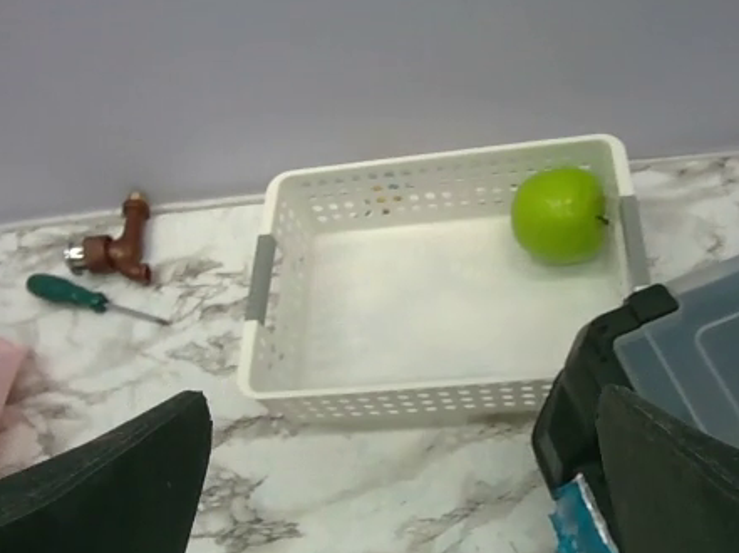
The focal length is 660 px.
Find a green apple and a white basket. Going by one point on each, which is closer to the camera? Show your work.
Green apple: pixel (560, 205), depth ≈ 50.9 cm
White basket: pixel (399, 309), depth ≈ 57.6 cm
Depths: 50.9 < 57.6
Closer: green apple
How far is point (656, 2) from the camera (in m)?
0.480
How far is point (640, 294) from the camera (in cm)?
31.3
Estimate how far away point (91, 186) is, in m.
0.678
